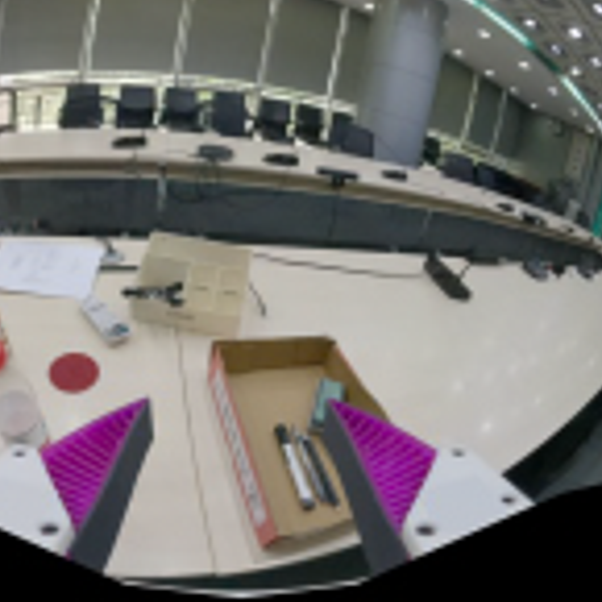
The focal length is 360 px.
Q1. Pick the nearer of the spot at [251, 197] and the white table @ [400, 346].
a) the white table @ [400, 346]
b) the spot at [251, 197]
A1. a

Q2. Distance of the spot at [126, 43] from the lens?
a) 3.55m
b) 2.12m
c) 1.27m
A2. a

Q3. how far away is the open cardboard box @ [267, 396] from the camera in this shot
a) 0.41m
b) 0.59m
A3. b

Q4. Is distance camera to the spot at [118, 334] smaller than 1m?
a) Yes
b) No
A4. a

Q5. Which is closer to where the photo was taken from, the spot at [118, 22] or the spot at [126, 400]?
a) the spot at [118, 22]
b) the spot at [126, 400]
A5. b

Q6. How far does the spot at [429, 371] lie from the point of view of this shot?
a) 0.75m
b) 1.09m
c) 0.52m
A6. a

